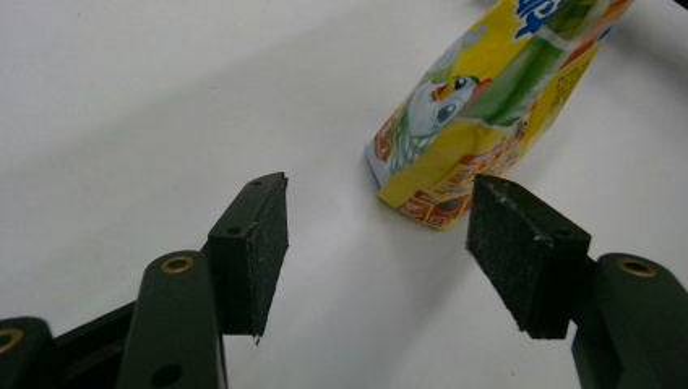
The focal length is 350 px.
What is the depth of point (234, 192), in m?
0.185
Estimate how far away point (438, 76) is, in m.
0.155
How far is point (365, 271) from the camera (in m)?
0.185
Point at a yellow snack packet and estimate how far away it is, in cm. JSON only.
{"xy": [481, 107], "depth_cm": 9.9}
